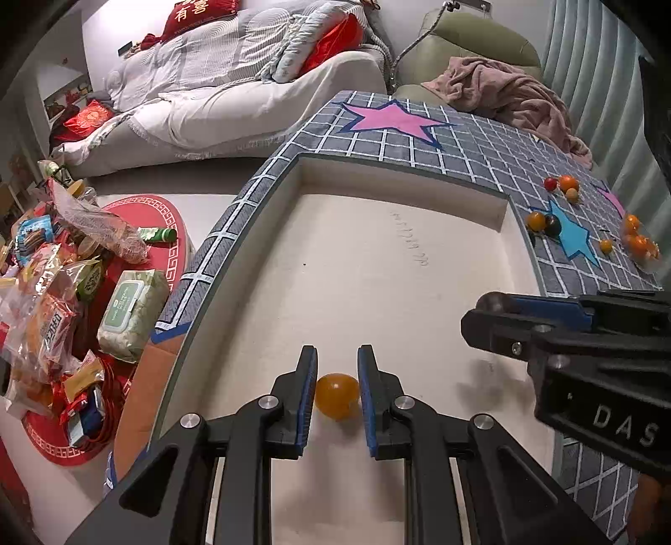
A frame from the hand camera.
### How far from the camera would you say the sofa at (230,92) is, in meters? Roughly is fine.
0.81 meters from the camera.

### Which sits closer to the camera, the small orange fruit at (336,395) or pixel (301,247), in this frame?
The small orange fruit at (336,395), it seems.

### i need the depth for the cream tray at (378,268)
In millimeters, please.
Maybe 181 millimeters.

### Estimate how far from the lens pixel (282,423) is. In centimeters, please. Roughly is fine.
About 7 centimeters from the camera.

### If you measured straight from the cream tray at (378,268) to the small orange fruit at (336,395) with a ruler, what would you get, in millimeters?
It comes to 99 millimeters.

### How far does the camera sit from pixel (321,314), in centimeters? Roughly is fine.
About 16 centimeters from the camera.

